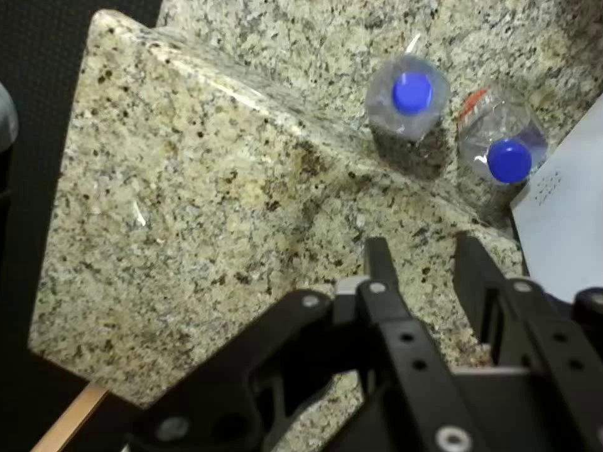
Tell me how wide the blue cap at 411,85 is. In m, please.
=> ~0.029 m
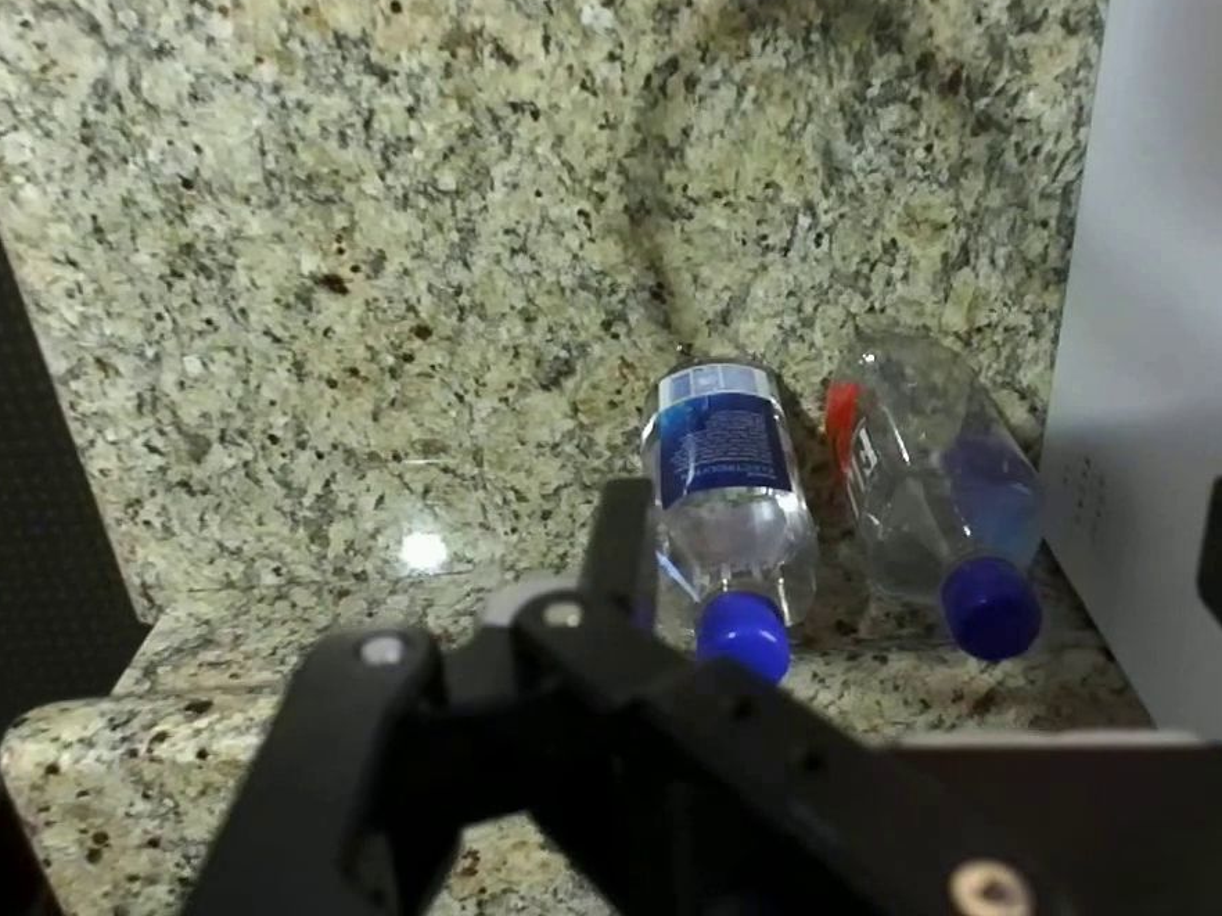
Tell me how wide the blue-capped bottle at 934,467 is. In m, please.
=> ~0.067 m
